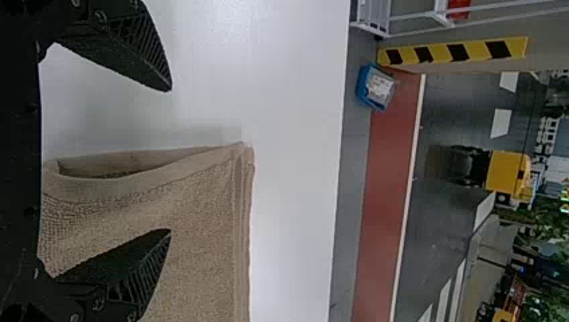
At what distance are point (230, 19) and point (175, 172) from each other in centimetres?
13.8

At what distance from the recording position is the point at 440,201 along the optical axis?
12.266 ft

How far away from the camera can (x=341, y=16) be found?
0.35 metres

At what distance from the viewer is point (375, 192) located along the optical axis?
2303mm

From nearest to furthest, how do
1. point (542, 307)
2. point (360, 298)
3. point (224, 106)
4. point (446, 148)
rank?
point (224, 106) → point (360, 298) → point (446, 148) → point (542, 307)

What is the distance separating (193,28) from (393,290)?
3366mm

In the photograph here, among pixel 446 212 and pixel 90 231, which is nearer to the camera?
pixel 90 231

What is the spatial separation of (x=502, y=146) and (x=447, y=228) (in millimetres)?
3937

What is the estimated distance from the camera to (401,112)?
2.41 metres

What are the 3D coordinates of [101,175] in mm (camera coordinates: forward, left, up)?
(197, 125, -10)

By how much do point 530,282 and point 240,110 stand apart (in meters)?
14.46

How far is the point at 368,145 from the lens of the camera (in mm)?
2090

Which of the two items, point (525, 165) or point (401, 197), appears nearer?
point (401, 197)

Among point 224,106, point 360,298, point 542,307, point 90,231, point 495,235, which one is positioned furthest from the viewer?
point 542,307

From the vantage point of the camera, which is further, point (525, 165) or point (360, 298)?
point (525, 165)

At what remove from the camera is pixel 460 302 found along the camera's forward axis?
5.79 metres

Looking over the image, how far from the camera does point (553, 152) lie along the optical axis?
37.836 feet

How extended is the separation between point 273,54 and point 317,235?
0.780 ft

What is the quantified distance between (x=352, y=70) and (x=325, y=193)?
5.131 ft

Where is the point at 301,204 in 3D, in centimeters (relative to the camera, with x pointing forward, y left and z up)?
(35.8, -2.0, -5.5)

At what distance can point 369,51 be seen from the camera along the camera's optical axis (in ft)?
6.20

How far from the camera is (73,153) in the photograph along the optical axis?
0.19 meters

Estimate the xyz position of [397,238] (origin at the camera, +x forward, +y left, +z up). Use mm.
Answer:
(2845, -1112, -771)
